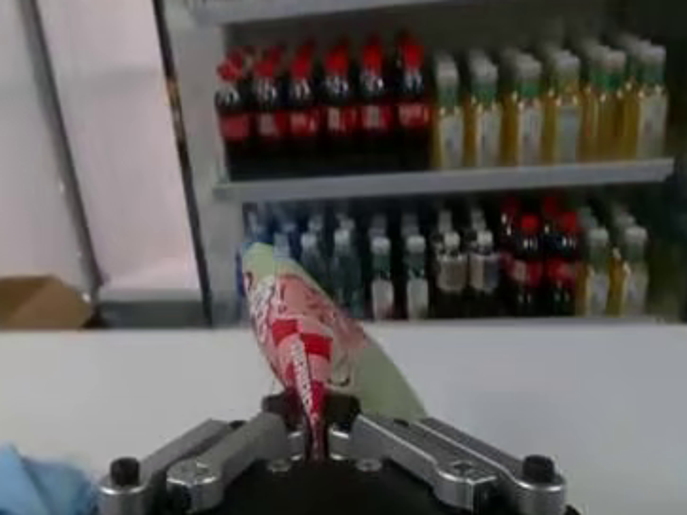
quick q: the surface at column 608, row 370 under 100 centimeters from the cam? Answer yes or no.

Yes.

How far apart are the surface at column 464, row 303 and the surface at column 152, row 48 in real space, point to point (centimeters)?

112 centimeters.

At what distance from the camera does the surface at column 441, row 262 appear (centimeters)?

134 centimeters.

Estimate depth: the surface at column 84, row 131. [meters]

1.86 meters.

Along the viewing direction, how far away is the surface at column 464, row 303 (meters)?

1.39 meters.

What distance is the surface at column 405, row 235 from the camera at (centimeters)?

138 centimeters.

